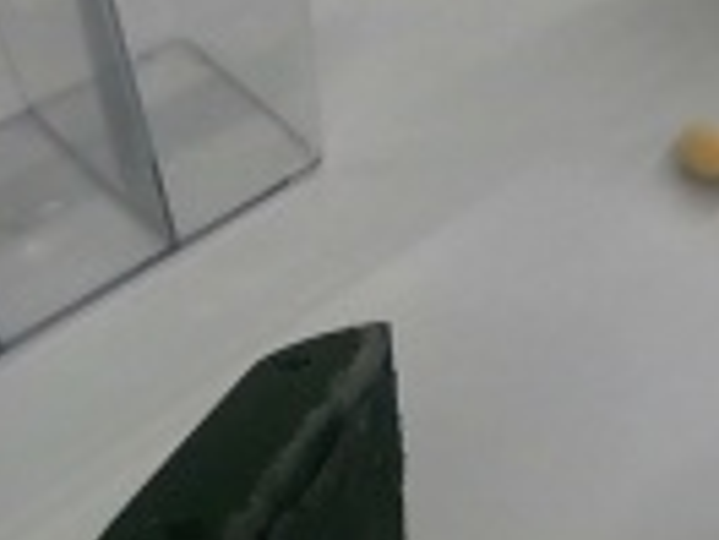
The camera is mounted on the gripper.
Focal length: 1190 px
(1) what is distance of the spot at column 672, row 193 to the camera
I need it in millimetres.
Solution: 281 mm
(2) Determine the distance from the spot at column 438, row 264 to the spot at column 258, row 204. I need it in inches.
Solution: 1.7 in
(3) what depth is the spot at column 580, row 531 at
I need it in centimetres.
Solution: 22.8 cm
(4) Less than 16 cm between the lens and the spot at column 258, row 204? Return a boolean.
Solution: false
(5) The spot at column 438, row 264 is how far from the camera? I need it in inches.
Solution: 10.7 in
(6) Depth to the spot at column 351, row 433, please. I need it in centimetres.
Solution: 8.8 cm
